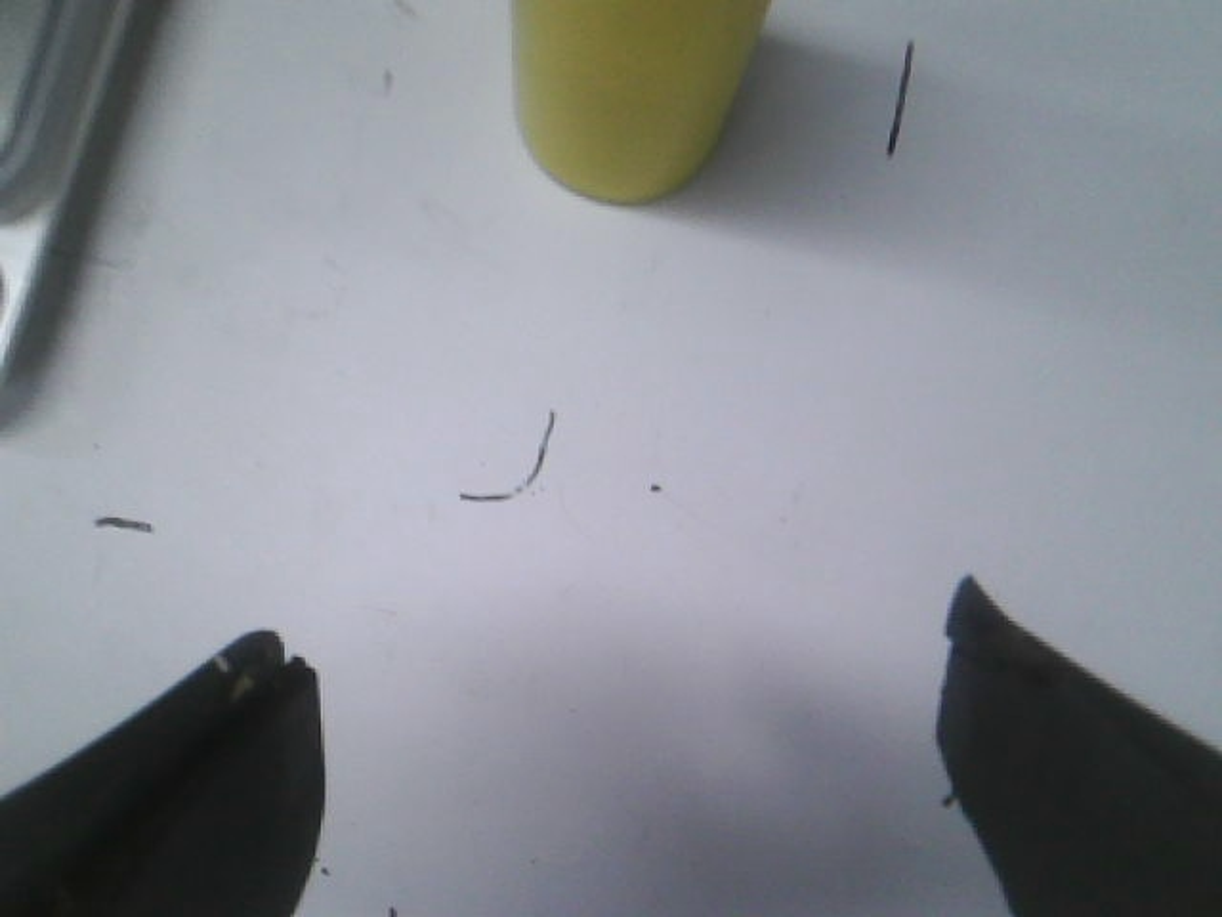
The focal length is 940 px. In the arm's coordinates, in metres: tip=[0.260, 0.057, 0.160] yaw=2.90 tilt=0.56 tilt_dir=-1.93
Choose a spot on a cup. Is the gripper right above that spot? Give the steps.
Cup: pixel (625, 85)
Where the gripper would land: (589, 658)
Gap right in the image ≈ 0.008 m
Gap up in the image ≈ 0.135 m
Image right, in the arm's axes = (cos(yaw), sin(yaw)) = (cos(2.90), sin(2.90)) = (-0.971, 0.239)
Image up, in the arm's axes = (-sin(yaw), cos(yaw)) = (-0.239, -0.971)
Move = gap right × image right + gap up × image up = 0.008 × (-0.971, 0.239) + 0.135 × (-0.239, -0.971) = (-0.040, -0.129) m
New position = tip + move = (0.260, 0.057) + (-0.040, -0.129) = (0.220, -0.072) m
Distance to move = √((-0.040)² + (-0.129)²) = 0.135 m
Lined up (within 0.02 m)? 0.135 ≥ 0.02, so no
